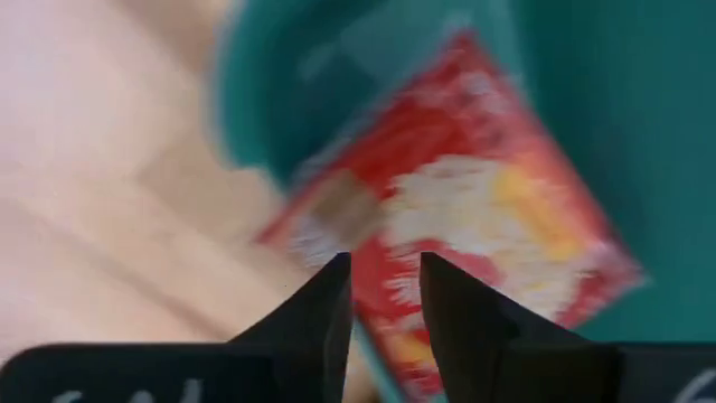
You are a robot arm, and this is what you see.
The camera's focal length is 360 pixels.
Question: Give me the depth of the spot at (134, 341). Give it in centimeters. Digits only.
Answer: 22.2

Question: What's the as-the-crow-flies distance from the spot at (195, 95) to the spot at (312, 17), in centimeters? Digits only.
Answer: 7.3

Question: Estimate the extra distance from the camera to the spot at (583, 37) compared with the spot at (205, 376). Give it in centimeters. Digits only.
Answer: 15.9

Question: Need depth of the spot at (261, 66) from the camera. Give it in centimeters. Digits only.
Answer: 18.6

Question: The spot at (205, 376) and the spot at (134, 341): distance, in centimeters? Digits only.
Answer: 23.5

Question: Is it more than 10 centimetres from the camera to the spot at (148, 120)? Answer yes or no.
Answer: yes

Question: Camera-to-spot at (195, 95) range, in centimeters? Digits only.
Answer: 18.7

